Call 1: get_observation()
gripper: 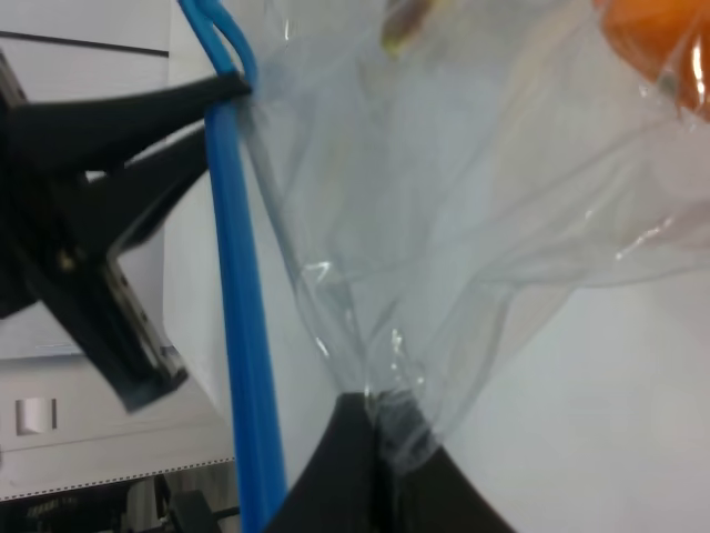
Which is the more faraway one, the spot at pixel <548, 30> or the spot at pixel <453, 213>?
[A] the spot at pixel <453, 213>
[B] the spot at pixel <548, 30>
A
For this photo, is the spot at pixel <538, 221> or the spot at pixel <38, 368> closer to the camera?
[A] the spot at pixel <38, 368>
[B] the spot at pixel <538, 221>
B
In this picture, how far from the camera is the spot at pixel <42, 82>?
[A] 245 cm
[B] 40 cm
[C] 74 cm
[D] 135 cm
C
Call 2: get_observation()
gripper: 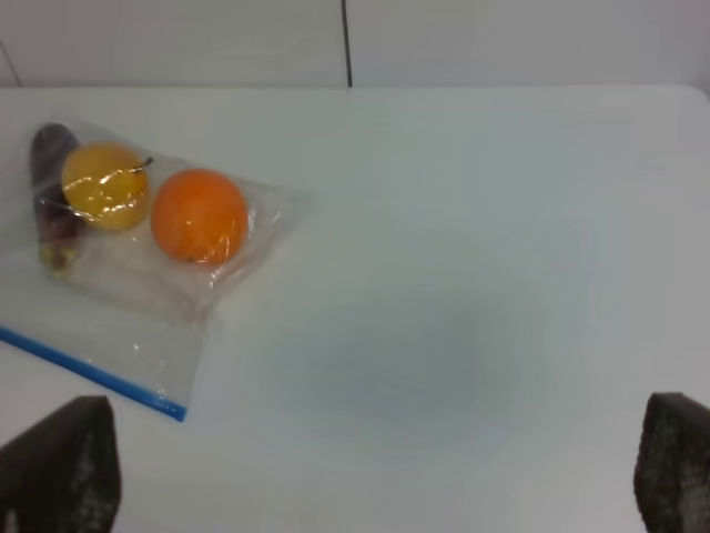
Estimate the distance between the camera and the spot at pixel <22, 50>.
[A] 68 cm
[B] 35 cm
A
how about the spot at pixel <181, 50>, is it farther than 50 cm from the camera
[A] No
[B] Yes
B
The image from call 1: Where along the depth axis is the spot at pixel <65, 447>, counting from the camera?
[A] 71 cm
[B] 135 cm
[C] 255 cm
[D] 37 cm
B
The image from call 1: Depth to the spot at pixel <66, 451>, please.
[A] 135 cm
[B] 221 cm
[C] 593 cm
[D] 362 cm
A
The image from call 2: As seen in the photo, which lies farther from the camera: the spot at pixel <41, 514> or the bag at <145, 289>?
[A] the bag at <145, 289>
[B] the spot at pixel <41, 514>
A
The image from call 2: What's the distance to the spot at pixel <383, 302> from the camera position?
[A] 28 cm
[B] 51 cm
B
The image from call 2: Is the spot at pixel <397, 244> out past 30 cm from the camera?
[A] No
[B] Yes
B
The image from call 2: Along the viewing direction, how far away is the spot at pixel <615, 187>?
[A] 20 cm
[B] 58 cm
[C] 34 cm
B
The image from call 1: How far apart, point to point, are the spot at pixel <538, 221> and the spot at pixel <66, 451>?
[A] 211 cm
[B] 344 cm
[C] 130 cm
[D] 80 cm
C
